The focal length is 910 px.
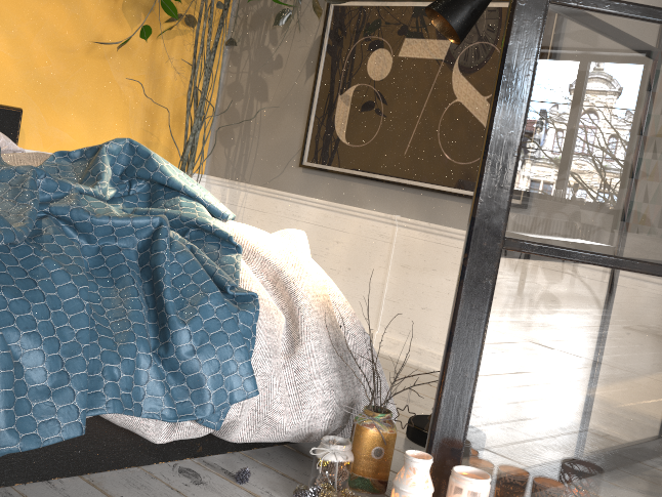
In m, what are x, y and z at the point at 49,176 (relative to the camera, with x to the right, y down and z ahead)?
(-0.64, -0.16, 2.04)

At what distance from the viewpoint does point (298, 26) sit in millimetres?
4400

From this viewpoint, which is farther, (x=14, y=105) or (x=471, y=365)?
(x=14, y=105)

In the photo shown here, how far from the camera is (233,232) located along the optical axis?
8.15ft

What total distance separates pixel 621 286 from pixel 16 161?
5.66 feet

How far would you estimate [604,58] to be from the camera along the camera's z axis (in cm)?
200

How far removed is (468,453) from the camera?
2081 millimetres

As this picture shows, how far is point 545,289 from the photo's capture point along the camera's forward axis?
2.05m

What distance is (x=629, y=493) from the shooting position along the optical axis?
2098 mm

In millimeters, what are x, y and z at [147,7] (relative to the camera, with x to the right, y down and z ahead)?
(-893, -1169, 4364)

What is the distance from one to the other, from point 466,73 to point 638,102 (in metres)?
1.75

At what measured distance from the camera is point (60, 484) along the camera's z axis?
76.0 inches

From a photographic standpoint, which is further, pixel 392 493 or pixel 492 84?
pixel 492 84

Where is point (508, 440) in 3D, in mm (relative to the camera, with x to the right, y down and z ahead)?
(405, 436, 2081)

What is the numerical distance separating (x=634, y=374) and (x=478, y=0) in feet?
3.72

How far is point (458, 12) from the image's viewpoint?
2540mm

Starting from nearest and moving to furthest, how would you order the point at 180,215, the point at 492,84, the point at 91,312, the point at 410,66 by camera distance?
the point at 91,312 → the point at 180,215 → the point at 492,84 → the point at 410,66

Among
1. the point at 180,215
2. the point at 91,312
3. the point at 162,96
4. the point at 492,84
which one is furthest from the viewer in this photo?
the point at 162,96

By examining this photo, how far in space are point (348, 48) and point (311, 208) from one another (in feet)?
2.51

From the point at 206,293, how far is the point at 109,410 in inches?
14.7

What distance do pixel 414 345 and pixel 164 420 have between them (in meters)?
2.04

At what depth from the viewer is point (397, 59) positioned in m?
3.96

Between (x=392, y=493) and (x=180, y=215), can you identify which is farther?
(x=180, y=215)
